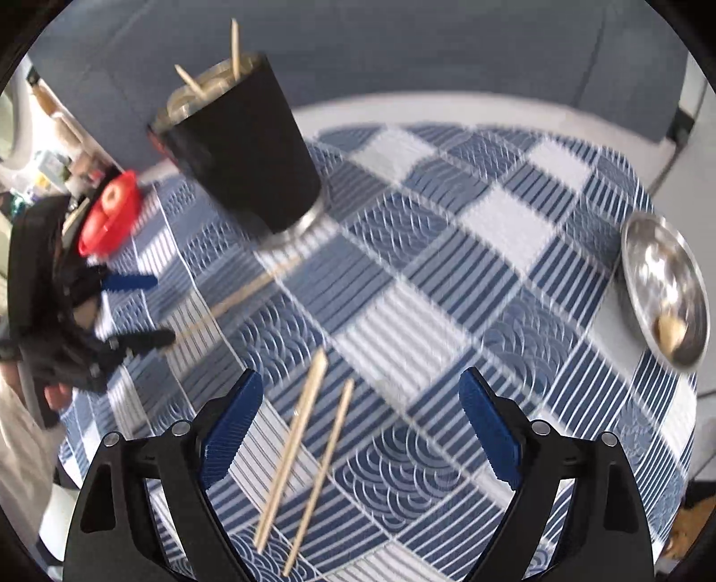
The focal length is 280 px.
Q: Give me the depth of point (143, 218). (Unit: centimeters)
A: 35 centimeters
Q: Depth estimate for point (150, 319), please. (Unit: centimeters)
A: 26 centimeters
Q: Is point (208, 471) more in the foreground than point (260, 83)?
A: Yes
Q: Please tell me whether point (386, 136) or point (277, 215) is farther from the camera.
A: Point (386, 136)
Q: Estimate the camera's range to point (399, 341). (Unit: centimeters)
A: 20 centimeters
